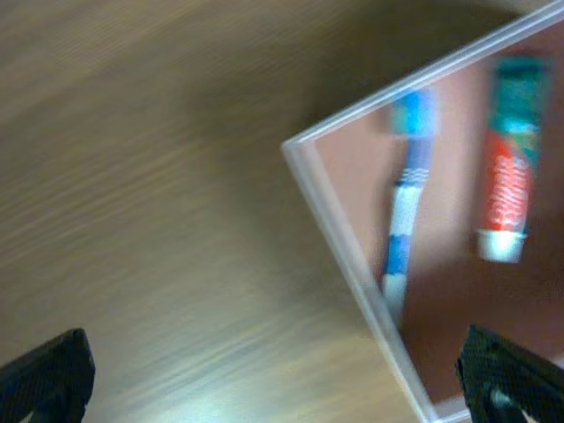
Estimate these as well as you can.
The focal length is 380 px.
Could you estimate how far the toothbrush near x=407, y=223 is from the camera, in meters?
0.297 meters
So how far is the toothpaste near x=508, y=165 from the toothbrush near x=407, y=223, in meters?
0.080 meters
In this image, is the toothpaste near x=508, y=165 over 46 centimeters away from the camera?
No
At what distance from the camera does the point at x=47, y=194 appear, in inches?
11.9 inches
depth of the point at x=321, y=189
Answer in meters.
0.295 meters
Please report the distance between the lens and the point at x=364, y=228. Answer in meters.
0.299 meters
